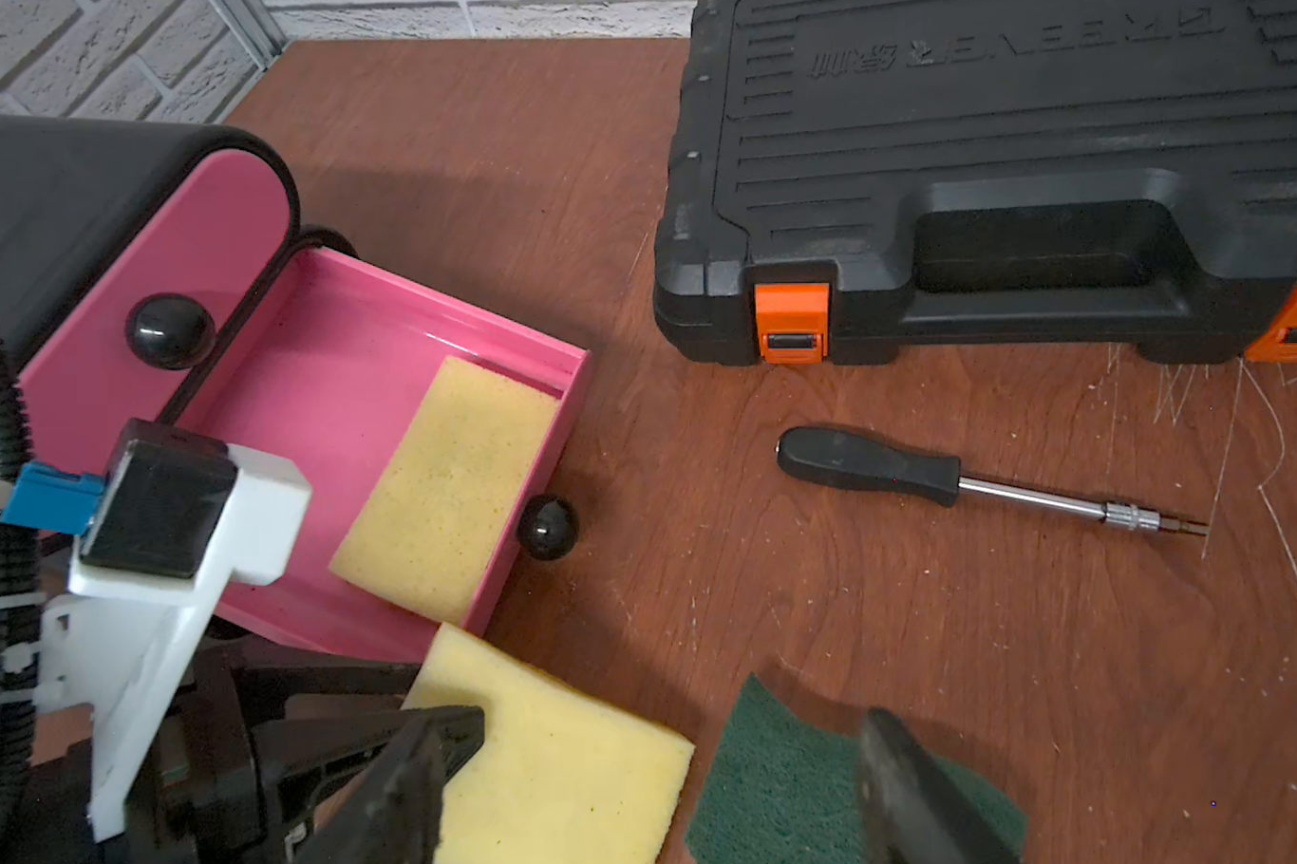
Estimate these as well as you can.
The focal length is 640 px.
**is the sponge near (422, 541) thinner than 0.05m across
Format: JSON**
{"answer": false}

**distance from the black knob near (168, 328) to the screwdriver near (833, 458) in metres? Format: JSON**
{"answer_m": 0.299}

